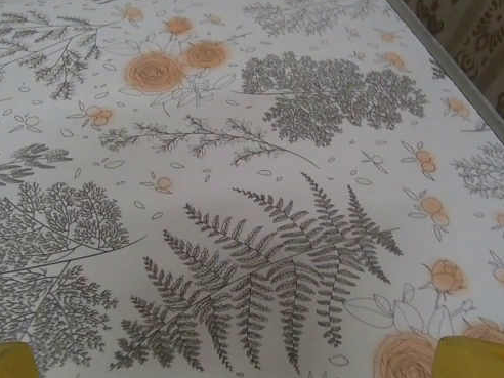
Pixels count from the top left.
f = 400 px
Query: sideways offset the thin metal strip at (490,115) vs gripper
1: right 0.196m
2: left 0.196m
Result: 1: right 0.196m
